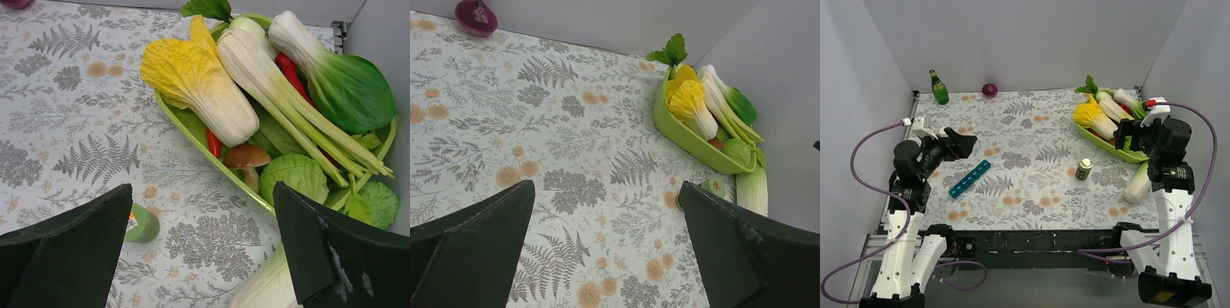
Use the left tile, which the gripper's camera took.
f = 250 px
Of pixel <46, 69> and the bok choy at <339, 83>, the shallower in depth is the bok choy at <339, 83>.
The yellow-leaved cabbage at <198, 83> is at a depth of 36.9 cm.
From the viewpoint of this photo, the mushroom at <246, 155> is 38.6 cm away.
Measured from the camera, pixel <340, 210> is 35.7 cm away.
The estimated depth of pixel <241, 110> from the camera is 38.1 cm.
